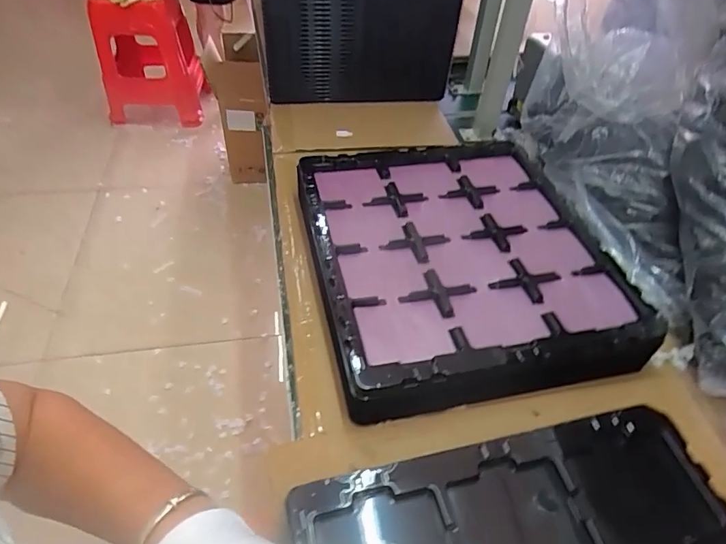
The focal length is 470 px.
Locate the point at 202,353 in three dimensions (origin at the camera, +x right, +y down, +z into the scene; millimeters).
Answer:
(-454, 231, 1332)

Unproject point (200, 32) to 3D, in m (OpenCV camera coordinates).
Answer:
(-0.672, -0.993, 1.959)

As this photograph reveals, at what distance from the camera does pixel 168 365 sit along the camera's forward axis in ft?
4.270

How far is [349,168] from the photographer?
2.161 feet

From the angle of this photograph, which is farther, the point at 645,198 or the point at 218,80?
the point at 218,80

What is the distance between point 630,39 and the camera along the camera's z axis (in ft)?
1.926

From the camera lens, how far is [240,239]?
1596 millimetres

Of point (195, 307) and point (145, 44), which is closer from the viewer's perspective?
point (195, 307)

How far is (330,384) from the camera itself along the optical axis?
49.4cm

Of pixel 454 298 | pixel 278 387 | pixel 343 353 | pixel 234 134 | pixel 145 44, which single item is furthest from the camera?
pixel 145 44

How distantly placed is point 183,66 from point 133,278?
102.2cm

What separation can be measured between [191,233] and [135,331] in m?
0.379

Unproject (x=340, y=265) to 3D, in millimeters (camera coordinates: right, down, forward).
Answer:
(-26, -8, 539)

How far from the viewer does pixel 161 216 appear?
1695mm

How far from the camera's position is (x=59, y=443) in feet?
1.182

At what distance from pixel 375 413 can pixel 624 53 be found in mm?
527

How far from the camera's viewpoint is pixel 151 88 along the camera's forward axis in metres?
1.966

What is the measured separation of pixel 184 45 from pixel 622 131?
1.846 meters

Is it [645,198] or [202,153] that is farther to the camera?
[202,153]

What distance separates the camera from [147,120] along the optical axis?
2002mm

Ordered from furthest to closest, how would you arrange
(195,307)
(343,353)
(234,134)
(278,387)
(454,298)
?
(234,134) → (195,307) → (278,387) → (454,298) → (343,353)

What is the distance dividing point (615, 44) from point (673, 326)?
0.355m

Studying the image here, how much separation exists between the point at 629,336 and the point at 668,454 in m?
0.122
